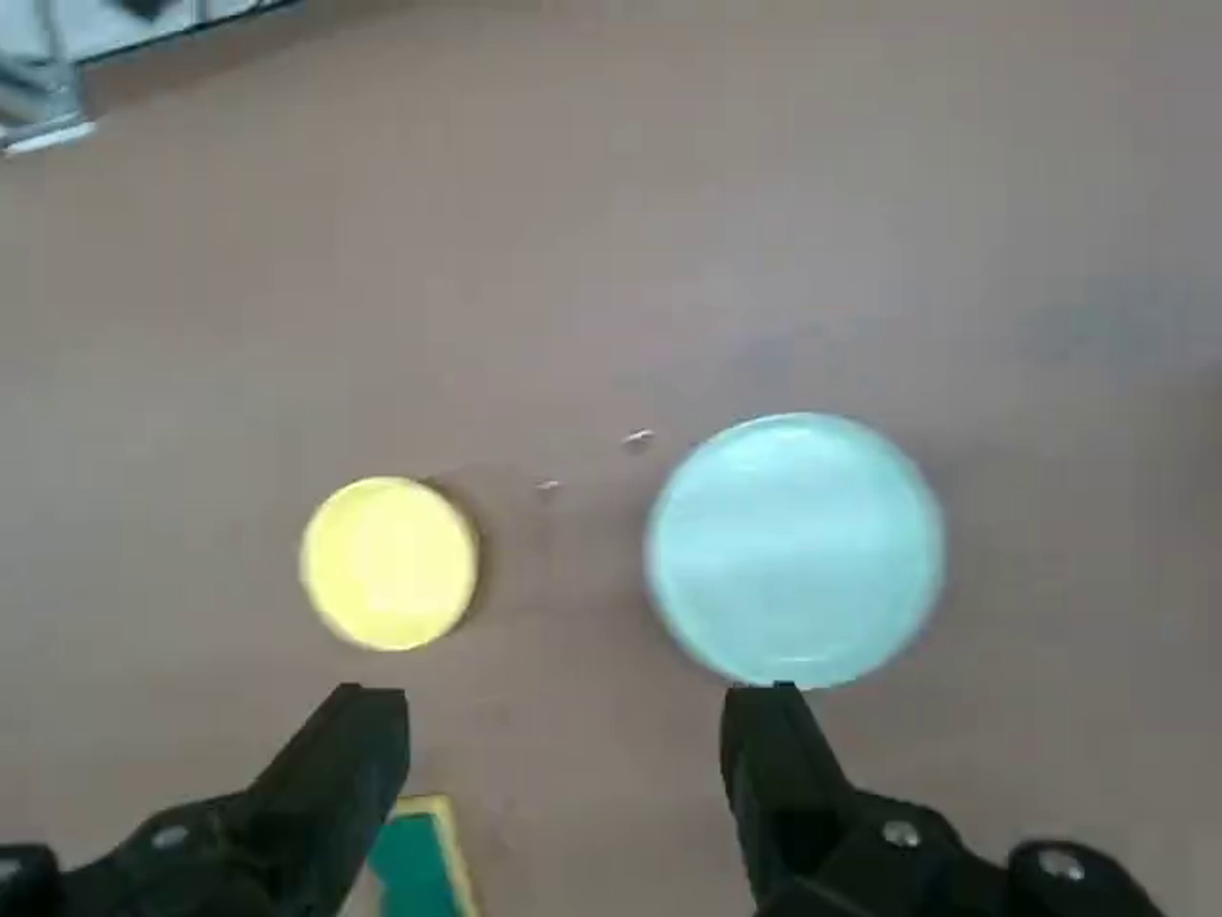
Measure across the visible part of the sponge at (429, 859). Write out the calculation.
True size ≈ 6.8 cm
Opposite edges: (374, 873), (461, 851)
Size in pixels = √((461 − 374)² + (873 − 851)²) = 90 px
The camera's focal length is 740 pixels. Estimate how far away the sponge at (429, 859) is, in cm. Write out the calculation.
Distance from the camera = focal length × true size ÷ size in pixels = 740 × 6.8 ÷ 90 = 55.9 cm
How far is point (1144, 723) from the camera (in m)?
0.48
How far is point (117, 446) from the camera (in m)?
0.57
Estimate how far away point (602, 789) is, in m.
0.54
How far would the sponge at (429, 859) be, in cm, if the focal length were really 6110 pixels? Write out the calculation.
Distance from the camera = focal length × true size ÷ size in pixels = 6110 × 6.8 ÷ 90 = 461.6 cm
